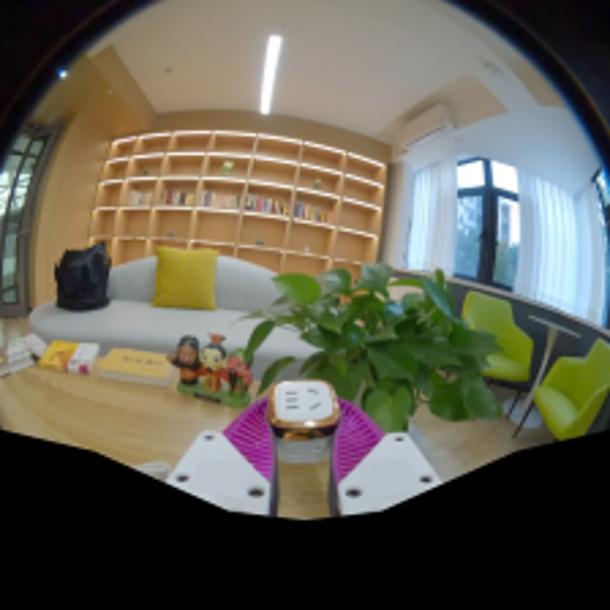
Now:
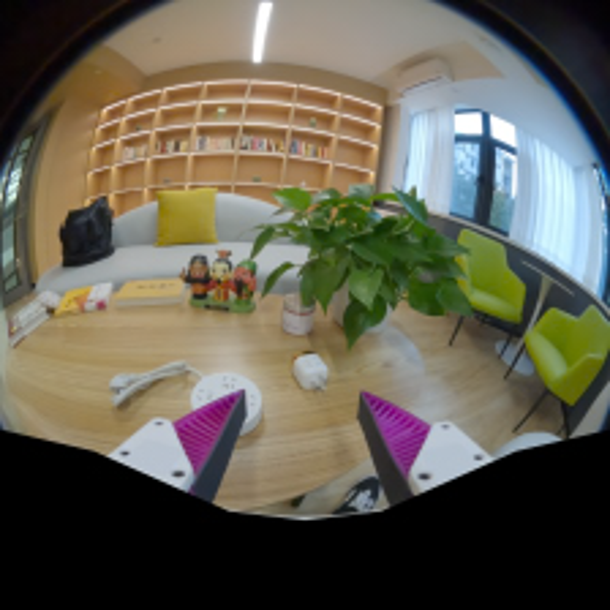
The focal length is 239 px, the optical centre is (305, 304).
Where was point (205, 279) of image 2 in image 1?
[195, 365]
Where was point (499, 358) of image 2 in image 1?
[507, 418]
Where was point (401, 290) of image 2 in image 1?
[421, 391]
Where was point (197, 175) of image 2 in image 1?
[201, 232]
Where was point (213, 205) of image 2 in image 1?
[214, 269]
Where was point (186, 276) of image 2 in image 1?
[174, 359]
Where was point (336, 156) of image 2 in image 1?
[340, 220]
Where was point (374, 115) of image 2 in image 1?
[378, 175]
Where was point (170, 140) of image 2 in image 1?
[176, 190]
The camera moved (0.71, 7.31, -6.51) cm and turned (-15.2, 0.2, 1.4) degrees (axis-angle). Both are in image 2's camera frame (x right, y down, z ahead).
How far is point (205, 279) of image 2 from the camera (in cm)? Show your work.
Match in image 1: (195, 365)
Lens distortion: too large to triangulate
Depth by eye ≈ 55.8 cm
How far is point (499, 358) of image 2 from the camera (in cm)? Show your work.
Match in image 1: (507, 418)
Lens distortion: too large to triangulate
Depth by eye ≈ 131.0 cm
